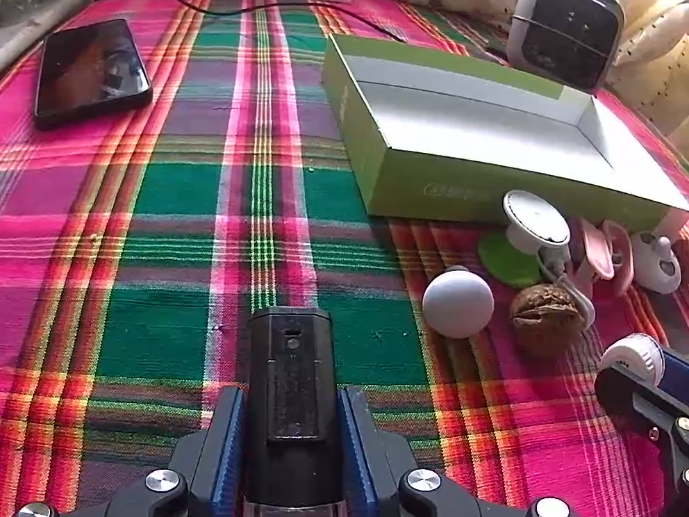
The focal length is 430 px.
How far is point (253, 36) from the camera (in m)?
0.31
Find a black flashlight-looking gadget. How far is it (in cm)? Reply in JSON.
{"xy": [292, 433], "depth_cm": 10.8}
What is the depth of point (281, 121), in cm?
22.7
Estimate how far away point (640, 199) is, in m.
0.18
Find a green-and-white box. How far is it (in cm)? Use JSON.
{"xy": [442, 132], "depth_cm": 24.2}
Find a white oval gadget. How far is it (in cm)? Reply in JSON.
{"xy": [458, 301], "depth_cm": 13.8}
